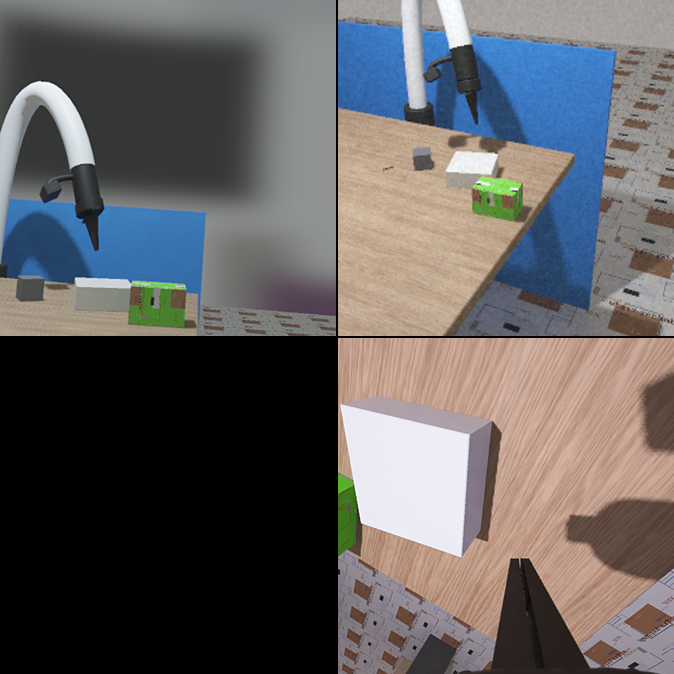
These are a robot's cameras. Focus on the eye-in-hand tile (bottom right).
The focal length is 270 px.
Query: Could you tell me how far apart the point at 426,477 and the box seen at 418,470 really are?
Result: ~7 millimeters.
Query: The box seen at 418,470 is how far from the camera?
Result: ~192 millimeters.
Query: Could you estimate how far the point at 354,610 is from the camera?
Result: ~2172 millimeters.
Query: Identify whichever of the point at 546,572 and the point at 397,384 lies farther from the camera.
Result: The point at 546,572.
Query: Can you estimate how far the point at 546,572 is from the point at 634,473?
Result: ~121 millimeters.
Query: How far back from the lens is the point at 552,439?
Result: ~194 millimeters.
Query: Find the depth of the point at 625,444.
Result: ~181 millimeters.
